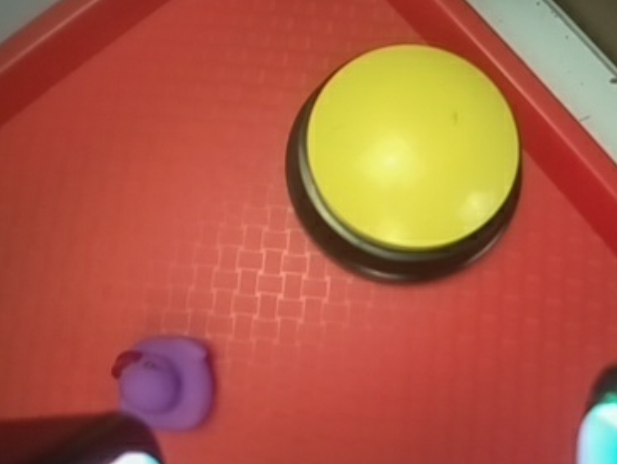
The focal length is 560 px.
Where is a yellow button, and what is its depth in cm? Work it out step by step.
Location: (412, 139)
Edges: (307, 148), (518, 148)
Size in pixels = 518 - 307 = 211 px
True size ≈ 6.9 cm
Depth = focal length * true size / size in pixels = 560 * 6.9 / 211 = 18.3 cm
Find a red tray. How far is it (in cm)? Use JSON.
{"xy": [85, 201], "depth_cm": 20.5}
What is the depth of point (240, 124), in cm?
21.4
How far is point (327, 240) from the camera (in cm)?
19.2
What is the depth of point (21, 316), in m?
0.197
